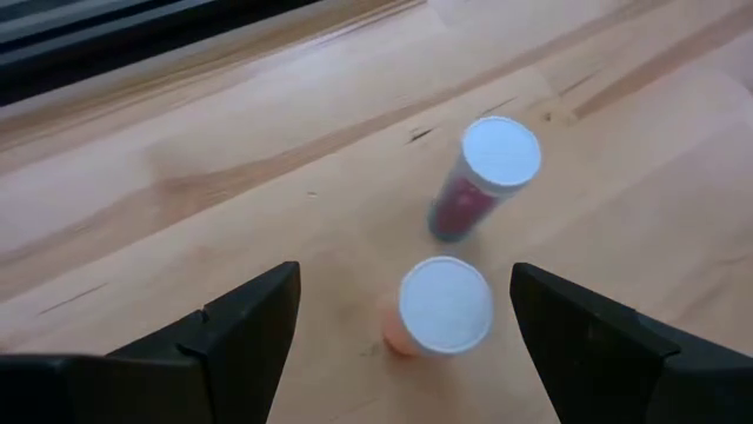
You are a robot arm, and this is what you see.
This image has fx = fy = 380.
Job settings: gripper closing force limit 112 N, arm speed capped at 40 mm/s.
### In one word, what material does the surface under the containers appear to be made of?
Wood

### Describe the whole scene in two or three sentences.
Two small containers with round white lids stand close together on a light wooden surface, one with a dark reddish body and the other orange. Two black gripper fingers reach in from the bottom corners, on either side of the orange one. A dark, ridged object lies across the upper left corner.

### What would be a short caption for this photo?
Gripper over two white-lidded containers

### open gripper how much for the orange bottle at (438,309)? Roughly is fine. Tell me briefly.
I'd estimate 25 mm.

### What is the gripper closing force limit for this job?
The gripper closing force limit is 112 N.

